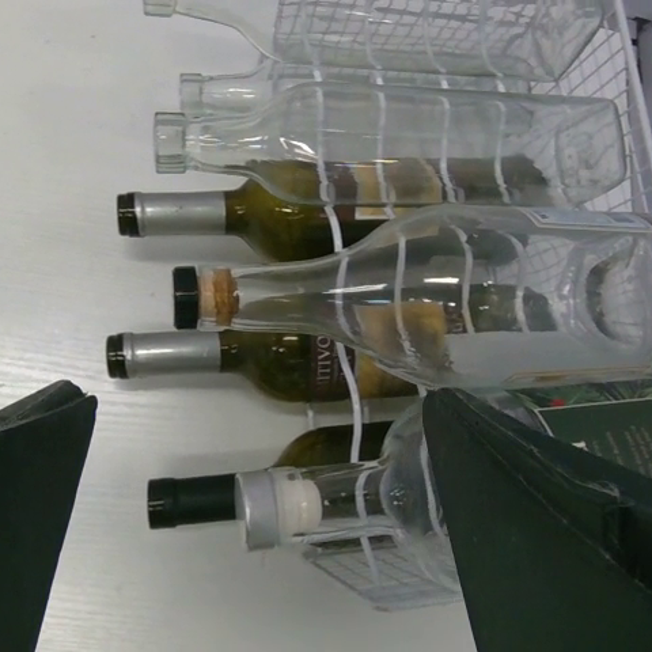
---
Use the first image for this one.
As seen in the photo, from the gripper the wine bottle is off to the right.
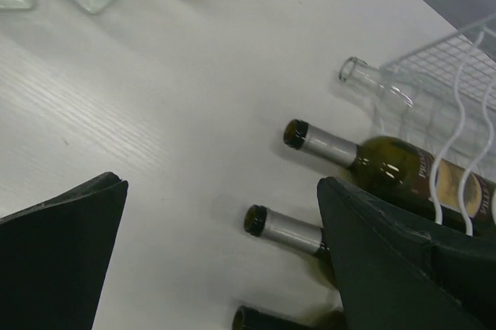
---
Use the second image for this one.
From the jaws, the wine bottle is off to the right as seen in the photo.
